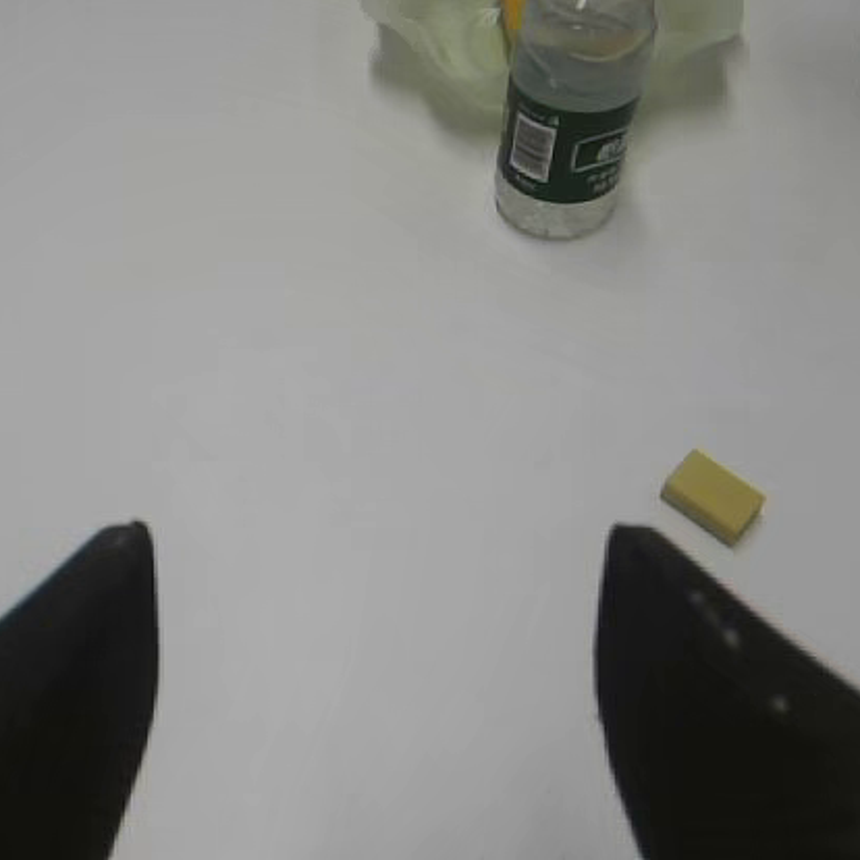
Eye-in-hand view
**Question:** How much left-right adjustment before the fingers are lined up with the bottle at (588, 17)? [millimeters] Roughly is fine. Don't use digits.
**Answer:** eighty-nine millimetres right

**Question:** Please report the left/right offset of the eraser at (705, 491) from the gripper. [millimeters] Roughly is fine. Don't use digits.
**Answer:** one hundred twenty-seven millimetres right

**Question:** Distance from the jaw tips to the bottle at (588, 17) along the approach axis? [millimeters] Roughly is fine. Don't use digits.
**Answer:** three hundred twenty-five millimetres

